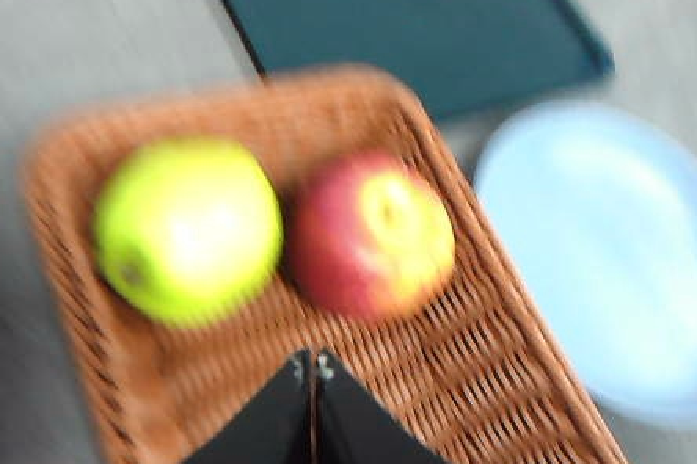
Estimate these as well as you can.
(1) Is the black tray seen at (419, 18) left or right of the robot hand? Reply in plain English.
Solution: The black tray seen at (419, 18) lies to the gripper's right.
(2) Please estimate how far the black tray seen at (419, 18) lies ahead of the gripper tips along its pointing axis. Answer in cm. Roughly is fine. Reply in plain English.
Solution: Moving straight along its axis, the tool tip reaches the level of the black tray seen at (419, 18) after 40 cm.
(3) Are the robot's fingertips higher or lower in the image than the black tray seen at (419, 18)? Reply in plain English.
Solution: In the image, the robot's fingertips appear lower than the black tray seen at (419, 18).
